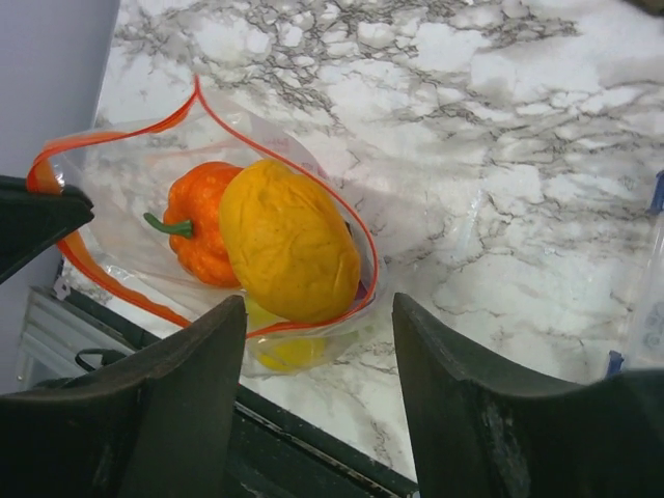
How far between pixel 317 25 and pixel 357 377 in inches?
13.34

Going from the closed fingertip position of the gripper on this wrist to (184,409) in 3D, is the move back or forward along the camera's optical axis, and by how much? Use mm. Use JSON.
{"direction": "back", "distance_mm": 67}

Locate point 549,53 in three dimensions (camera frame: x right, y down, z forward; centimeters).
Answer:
(16.3, -15.0, 30.6)

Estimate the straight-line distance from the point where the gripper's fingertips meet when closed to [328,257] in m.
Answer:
0.04

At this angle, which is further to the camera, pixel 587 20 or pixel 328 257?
pixel 587 20

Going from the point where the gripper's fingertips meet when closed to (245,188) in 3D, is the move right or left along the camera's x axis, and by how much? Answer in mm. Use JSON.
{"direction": "left", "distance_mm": 39}

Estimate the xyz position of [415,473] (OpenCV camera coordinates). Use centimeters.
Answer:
(1.9, 5.3, 9.7)

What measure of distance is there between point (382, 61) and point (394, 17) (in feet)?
0.13

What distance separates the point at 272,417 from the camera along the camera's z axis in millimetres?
408

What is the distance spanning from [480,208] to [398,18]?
187mm

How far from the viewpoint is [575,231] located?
294 mm

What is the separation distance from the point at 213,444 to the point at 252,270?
0.10m

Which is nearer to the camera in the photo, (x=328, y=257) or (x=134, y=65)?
(x=328, y=257)

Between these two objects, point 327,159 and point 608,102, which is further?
point 327,159

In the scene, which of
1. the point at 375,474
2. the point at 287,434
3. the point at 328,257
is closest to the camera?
the point at 328,257

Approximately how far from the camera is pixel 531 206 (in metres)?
0.31

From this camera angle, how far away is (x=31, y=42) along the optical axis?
0.51m

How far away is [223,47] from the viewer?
1.479 ft

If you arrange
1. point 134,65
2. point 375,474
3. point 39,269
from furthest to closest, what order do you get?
point 39,269 → point 134,65 → point 375,474

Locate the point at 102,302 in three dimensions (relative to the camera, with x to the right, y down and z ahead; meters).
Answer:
(-0.306, 0.067, 0.531)

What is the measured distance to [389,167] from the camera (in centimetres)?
35.9

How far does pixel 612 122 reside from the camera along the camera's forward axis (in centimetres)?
28.6

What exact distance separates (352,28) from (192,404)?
1.260ft

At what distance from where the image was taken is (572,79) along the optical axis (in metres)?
0.30

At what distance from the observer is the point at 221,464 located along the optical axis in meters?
0.11

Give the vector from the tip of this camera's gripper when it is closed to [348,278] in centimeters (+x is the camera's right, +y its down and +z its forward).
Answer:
(1.2, -0.7, 4.7)
